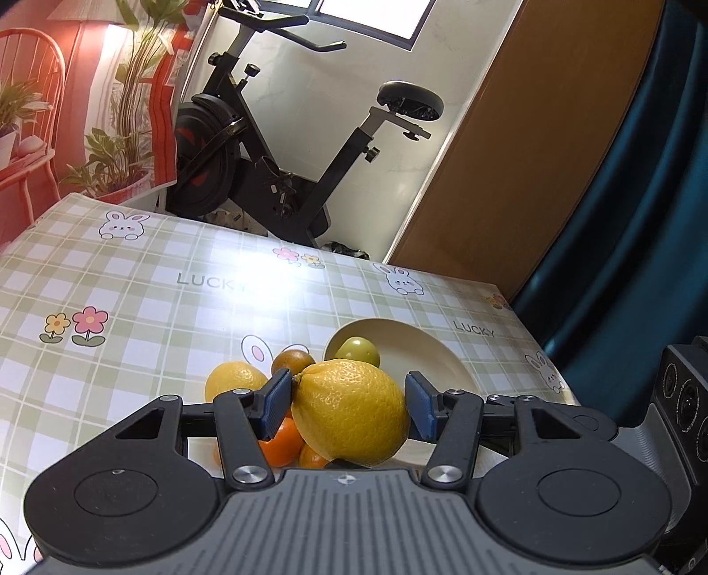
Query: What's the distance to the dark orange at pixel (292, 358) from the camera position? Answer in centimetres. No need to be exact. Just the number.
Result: 28
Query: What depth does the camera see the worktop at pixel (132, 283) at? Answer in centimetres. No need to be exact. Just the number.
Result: 32
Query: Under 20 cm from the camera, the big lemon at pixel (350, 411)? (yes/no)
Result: yes
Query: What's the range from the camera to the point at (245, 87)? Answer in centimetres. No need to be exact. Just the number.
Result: 114
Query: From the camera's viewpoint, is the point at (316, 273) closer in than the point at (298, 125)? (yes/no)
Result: yes
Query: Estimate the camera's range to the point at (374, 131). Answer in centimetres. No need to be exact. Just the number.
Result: 90
